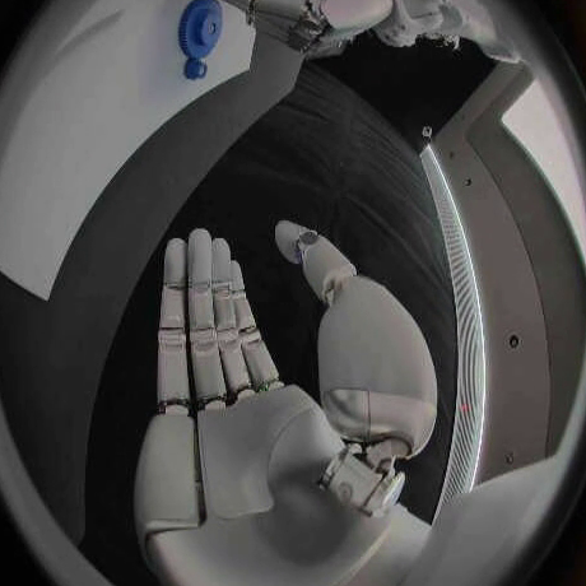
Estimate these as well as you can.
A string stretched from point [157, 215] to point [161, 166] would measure 6.1 cm.
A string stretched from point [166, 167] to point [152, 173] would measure 2.5 cm.
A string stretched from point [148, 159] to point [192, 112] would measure 8.3 cm.
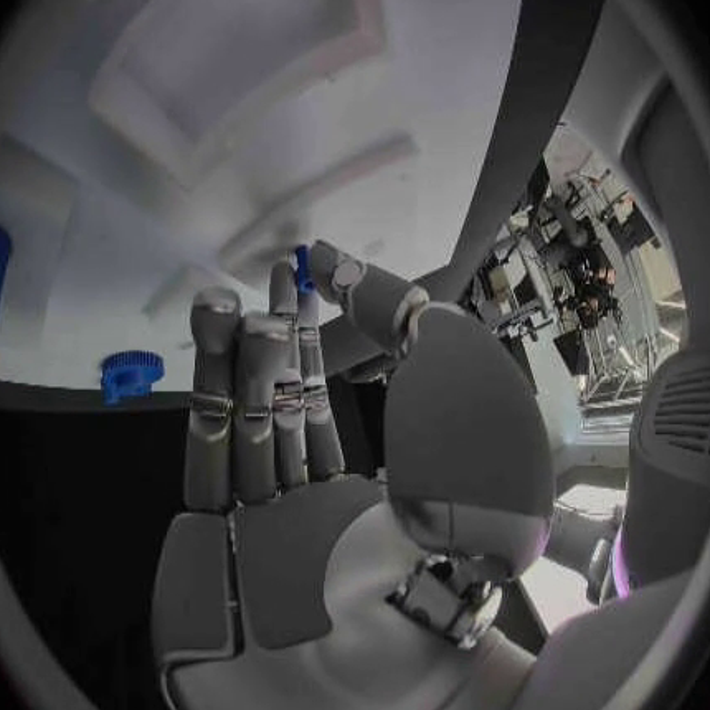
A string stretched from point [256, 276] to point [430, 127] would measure 11.6 cm.
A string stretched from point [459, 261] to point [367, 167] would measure 19.6 cm.
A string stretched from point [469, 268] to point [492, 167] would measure 17.0 cm.
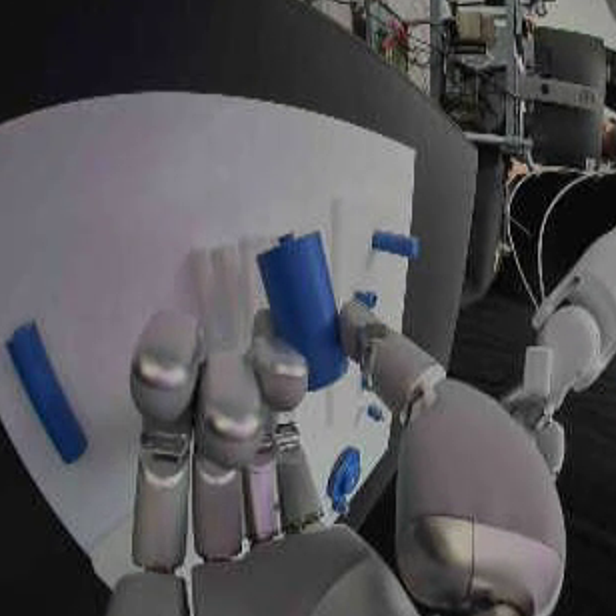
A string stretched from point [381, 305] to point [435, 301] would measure 22.4 cm.
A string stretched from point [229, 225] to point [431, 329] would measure 42.7 cm.
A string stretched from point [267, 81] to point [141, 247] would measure 10.7 cm.
